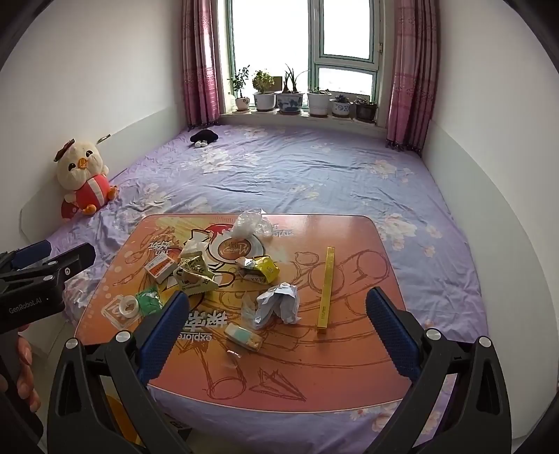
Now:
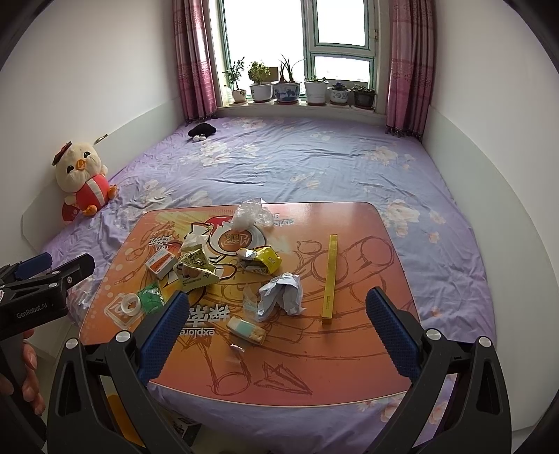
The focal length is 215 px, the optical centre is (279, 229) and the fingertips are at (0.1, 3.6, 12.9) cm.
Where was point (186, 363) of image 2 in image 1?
[182, 366]
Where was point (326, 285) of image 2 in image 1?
[322, 296]
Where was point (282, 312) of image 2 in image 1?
[279, 321]
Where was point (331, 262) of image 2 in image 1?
[328, 274]
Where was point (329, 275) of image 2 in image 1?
[326, 286]
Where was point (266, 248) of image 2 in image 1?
[265, 258]
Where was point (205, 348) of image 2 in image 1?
[201, 352]
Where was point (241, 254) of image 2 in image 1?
[240, 262]
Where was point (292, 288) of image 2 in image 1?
[289, 298]
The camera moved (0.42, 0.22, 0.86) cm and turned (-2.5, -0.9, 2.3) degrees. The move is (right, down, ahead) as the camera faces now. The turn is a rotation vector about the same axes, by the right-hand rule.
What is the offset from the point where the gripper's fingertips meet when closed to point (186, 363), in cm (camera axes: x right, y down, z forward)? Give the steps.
In image 1: (182, 366)
Lens distortion: too large to triangulate
Estimated depth ≈ 22.3 cm
Right of the camera ≈ -12.2 cm
Down from the camera ≈ 17.5 cm
From the fingertips = (right, down, depth) - fingertips = (-12.2, 17.5, 22.3) - (0.1, 3.6, 12.9) = (-12.3, 13.9, 9.4) cm
Between the fingers? no
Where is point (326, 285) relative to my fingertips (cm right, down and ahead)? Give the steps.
In image 1: (322, 296)
Lens distortion: small
Corrected for the turn = (322, 296) rotated by (2.5, 0.9, -2.3) degrees = (327, 284)
Disparity in x = 327 - 326 = 1 px, too small to triangulate
Estimated depth ≈ 28.6 cm
Right of the camera ≈ 6.5 cm
Down from the camera ≈ 7.7 cm
From the fingertips = (right, down, depth) - fingertips = (6.5, 7.7, 28.6) - (0.1, 3.6, 12.9) = (6.4, 4.1, 15.7) cm
Between the fingers? no
